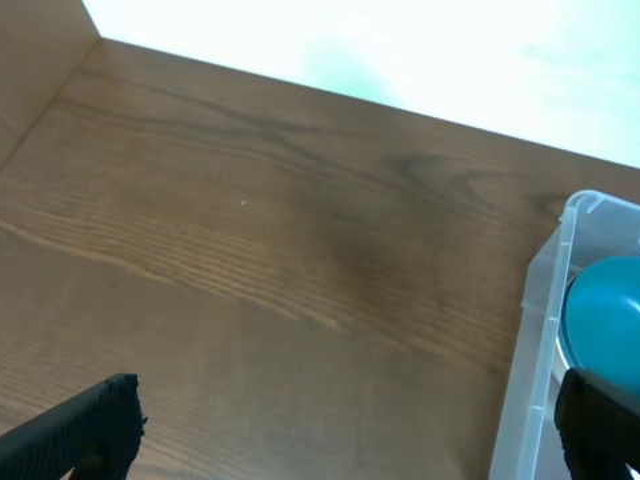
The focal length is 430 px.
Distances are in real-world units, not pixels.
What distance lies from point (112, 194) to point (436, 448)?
508mm

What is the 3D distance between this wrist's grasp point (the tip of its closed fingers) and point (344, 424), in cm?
40.7

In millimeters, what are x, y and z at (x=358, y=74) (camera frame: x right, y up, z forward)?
(55, 241, 625)

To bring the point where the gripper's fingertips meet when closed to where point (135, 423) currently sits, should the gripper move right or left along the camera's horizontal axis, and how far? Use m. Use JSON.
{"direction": "left", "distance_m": 0.045}

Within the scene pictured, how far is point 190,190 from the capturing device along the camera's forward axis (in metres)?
0.589

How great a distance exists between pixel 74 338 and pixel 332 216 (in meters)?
0.338

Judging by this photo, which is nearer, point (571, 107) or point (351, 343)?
point (351, 343)

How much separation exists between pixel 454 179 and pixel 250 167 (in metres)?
0.286

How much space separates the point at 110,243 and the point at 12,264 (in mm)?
115

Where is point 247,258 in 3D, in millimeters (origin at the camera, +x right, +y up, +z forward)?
(-91, -22, 548)

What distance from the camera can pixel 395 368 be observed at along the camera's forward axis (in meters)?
0.492

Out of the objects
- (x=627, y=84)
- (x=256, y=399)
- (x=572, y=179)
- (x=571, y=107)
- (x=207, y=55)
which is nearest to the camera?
(x=256, y=399)

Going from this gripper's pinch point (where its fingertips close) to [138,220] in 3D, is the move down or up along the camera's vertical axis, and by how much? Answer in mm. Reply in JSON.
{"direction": "up", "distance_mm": 59}

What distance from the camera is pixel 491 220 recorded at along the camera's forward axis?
576 millimetres

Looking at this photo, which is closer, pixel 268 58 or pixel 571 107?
pixel 571 107

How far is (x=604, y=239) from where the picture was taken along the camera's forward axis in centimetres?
45.6

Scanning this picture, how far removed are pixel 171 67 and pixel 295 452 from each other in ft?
1.908

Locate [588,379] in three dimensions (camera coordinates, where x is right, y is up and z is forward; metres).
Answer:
(0.050, -0.026, 0.078)

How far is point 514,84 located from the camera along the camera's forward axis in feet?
1.835

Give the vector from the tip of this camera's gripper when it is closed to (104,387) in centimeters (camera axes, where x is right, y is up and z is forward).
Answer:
(-4.7, 0.4, -0.6)

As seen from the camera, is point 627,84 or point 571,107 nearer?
point 627,84

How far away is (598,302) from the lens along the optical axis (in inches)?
18.76

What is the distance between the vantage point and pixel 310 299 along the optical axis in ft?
1.727

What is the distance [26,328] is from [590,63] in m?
0.733

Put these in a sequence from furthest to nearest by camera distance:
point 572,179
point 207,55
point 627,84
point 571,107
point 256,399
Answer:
point 207,55 → point 572,179 → point 571,107 → point 627,84 → point 256,399

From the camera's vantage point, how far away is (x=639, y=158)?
0.602 m

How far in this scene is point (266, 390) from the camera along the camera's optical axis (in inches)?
18.94
